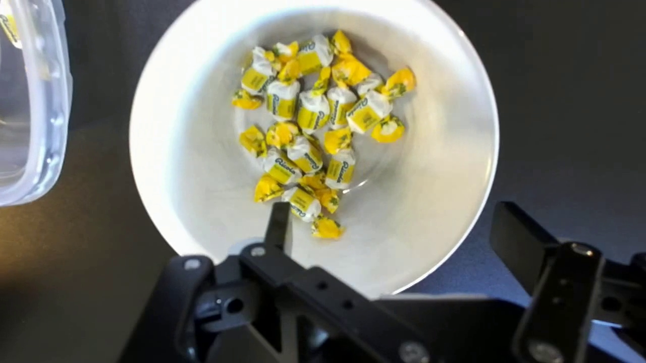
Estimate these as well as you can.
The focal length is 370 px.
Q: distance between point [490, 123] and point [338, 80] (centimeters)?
I get 8 cm.
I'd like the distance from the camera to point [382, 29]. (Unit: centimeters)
Estimated at 17 cm.
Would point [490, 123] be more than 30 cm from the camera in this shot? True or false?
False.
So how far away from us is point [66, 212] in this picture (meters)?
0.27 m or so.
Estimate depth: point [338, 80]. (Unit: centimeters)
It's about 20 cm away.
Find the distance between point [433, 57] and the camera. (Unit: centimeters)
16 cm or so.
